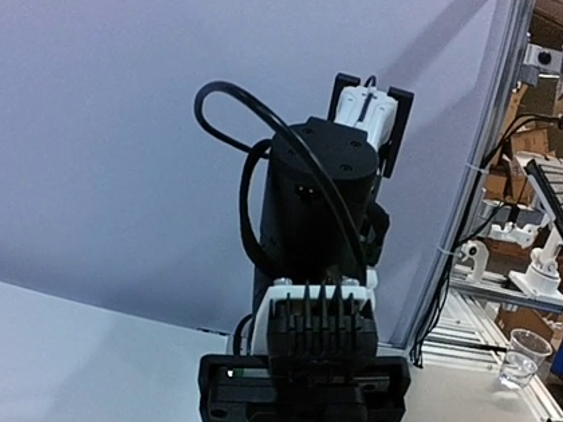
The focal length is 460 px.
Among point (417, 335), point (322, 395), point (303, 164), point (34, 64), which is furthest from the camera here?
point (417, 335)

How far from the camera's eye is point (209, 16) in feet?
1.991

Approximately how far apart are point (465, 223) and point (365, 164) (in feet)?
1.748

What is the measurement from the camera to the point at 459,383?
0.724 metres

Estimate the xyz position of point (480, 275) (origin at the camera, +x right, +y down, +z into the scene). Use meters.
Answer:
(0.512, 0.160, 1.097)

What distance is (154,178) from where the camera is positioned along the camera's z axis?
68.0 cm

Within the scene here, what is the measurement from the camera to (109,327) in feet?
2.154

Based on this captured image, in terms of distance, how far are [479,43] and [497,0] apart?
0.259ft

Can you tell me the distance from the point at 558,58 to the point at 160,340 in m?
0.744

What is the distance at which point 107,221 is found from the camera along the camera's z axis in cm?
69.9

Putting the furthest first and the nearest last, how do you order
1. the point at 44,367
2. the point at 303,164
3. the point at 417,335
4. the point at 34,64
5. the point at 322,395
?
the point at 417,335 > the point at 34,64 > the point at 44,367 > the point at 303,164 > the point at 322,395

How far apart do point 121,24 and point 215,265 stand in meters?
0.403

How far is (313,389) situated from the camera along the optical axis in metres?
0.194

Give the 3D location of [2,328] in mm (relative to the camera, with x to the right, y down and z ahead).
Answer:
(-409, 169, 570)

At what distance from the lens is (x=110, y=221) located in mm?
699

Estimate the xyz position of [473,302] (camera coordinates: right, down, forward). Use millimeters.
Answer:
(473, 218, 1043)

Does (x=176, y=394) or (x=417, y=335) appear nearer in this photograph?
(x=176, y=394)

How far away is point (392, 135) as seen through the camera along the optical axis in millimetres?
537

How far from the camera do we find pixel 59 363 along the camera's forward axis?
55.1 centimetres

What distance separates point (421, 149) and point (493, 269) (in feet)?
2.137

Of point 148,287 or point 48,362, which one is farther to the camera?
point 148,287

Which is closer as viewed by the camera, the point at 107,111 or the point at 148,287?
the point at 107,111

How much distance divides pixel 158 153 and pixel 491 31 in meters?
0.544
